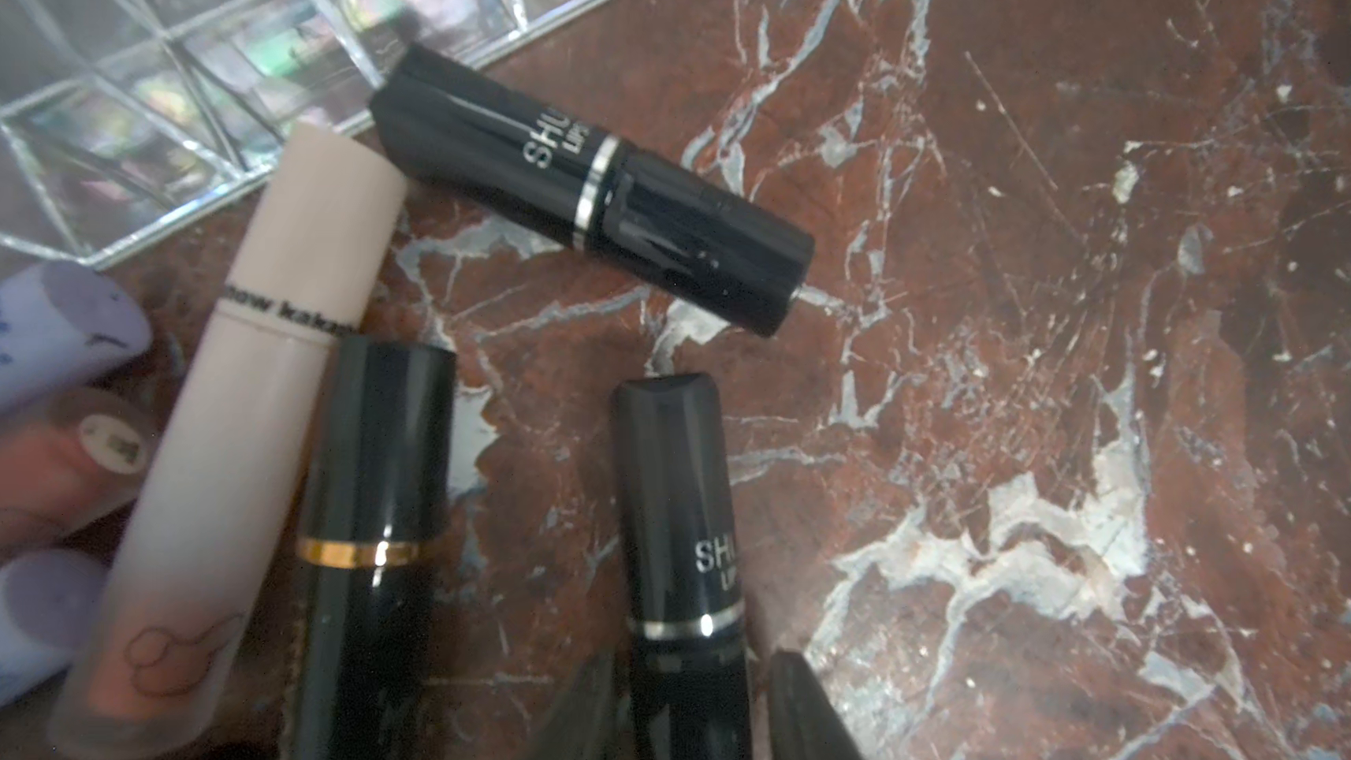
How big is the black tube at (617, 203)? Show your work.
Actual size ≈ 7.6 cm
Edges: (376, 93), (799, 287)
Size in pixels = sqrt((799 - 376)^2 + (287 - 93)^2) = 465 px
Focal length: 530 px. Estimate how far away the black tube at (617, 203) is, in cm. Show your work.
Depth = focal length * actual size / size in pixels = 530 * 7.6 / 465 = 8.7 cm
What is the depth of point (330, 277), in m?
0.09
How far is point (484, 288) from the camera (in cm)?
10.2
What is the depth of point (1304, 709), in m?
0.12
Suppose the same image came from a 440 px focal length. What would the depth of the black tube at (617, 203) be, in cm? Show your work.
Depth = focal length * actual size / size in pixels = 440 * 7.6 / 465 = 7.2 cm
